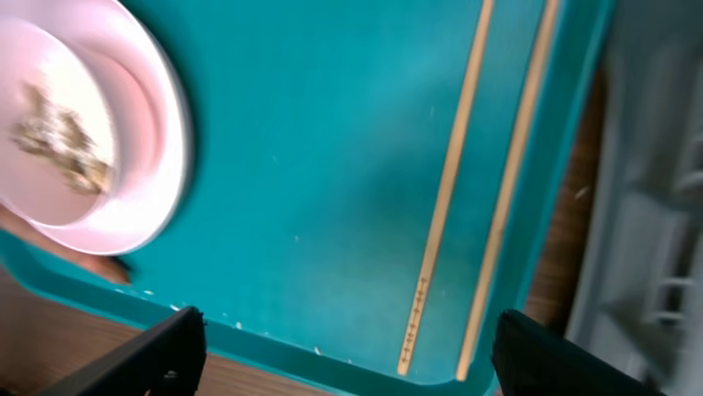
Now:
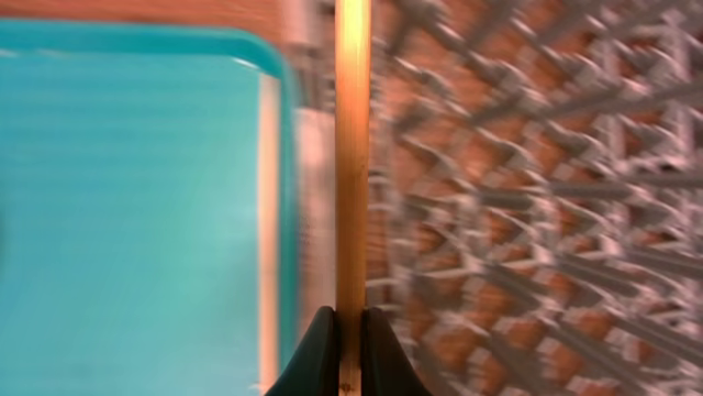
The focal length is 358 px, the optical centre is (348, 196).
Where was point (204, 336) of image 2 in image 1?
[400, 282]
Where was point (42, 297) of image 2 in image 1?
[241, 205]
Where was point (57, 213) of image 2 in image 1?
[261, 119]
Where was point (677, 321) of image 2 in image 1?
out of view
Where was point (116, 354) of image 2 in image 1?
[305, 278]
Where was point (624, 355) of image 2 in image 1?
out of view
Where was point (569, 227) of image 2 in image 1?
out of view
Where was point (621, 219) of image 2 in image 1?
out of view
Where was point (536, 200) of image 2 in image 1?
out of view
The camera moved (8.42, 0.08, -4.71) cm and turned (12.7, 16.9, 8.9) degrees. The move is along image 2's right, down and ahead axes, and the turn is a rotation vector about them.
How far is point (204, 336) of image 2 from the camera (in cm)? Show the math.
In image 1: (400, 282)
Lens distortion: small
With the camera's turn undone = (400, 282) rotated by (-12.7, -16.9, -8.9) degrees = (314, 370)
Parallax in x = 314 − 204 = 110 px
Pixels from centre = 314 − 348 = -34 px
Depth = (focal length × move right − pixels from centre × move ahead) ÷ parallax = (358 × 8.42 − (-34) × (-4.71)) ÷ 110 = (3014.36 − 160.14) ÷ 110 = 2854.22 ÷ 110 = 25.9 cm
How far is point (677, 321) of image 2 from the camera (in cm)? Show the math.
In image 1: out of view, so can't triangulate
Estimated depth ≈ 26.3 cm
